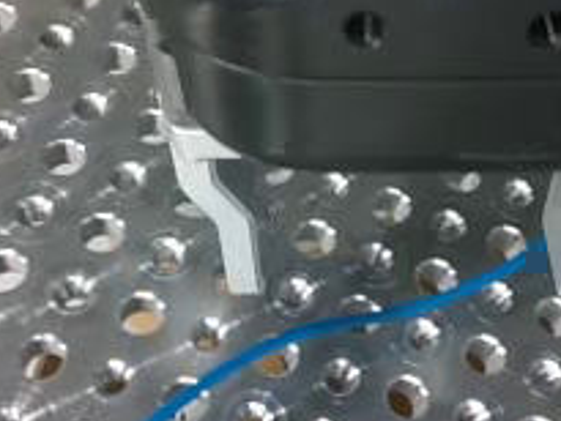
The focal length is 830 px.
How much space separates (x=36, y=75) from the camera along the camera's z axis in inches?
7.56

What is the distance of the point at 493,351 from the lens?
0.571ft

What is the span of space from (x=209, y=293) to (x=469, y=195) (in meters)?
0.07

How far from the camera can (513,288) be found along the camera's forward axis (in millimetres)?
181

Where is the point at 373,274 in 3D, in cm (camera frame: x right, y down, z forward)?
(2.0, 1.4, 17.9)

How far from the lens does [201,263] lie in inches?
6.92

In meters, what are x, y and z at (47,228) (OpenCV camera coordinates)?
(-0.047, 0.004, 0.175)

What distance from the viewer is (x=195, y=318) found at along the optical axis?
0.558 ft

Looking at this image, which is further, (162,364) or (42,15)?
(42,15)

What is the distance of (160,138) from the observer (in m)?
0.19

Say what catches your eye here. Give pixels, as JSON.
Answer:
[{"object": "blue cable", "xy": [305, 332]}]

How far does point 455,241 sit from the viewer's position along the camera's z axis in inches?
7.29

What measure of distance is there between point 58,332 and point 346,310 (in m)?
0.06

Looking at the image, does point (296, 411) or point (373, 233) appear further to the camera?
point (373, 233)

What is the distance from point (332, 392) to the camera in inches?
6.54

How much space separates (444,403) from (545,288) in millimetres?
37

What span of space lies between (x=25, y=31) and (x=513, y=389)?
13.5cm

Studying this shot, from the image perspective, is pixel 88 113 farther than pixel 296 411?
Yes
